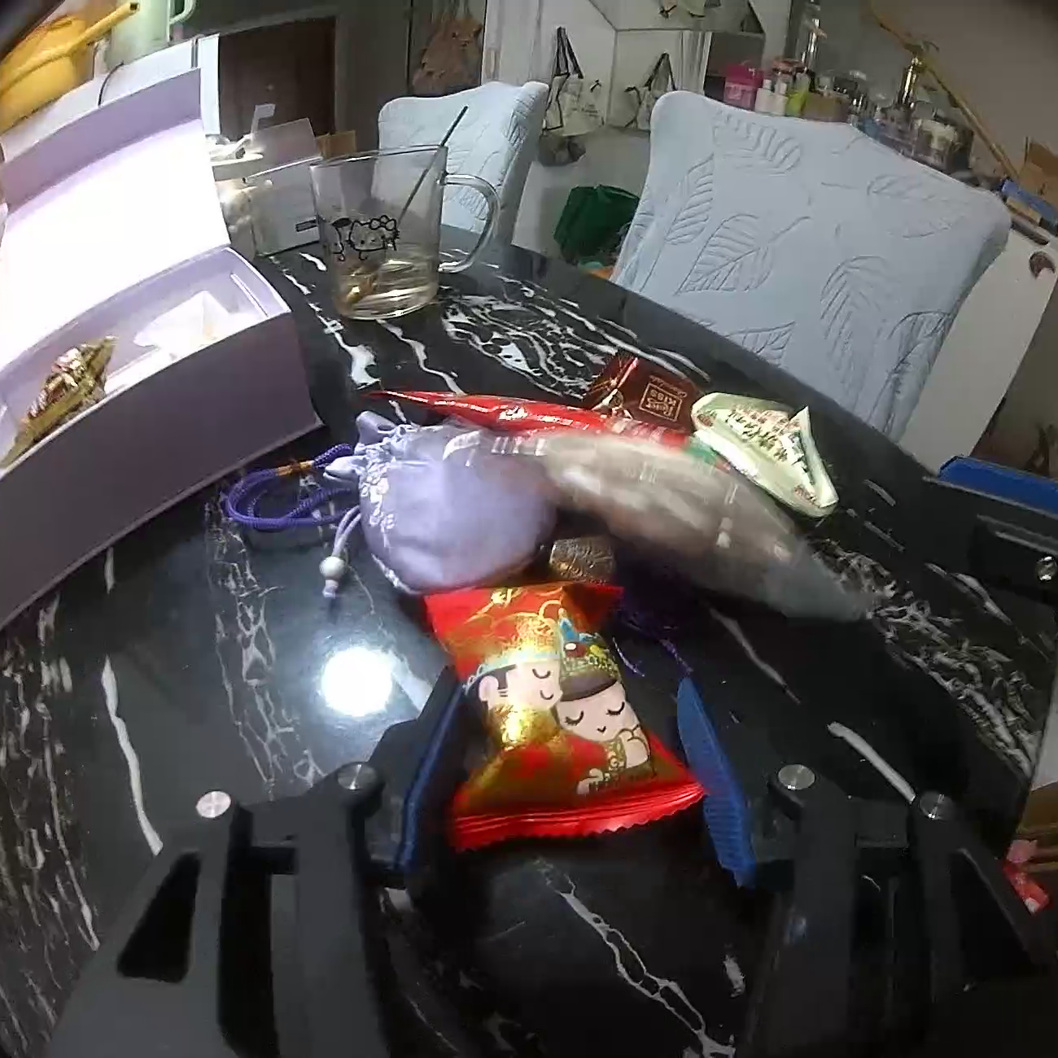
With two side-by-side cameras at this spot, which would have the smaller pixel offset between views: the lilac drawstring pouch at 452,516 or the small red snack pack at 574,766?
1. the lilac drawstring pouch
2. the small red snack pack
1
Should the photographer's focus distance for the small red snack pack at 574,766 be set farther or nearer compared with that for the lilac drawstring pouch at 452,516?
1. farther
2. nearer
2
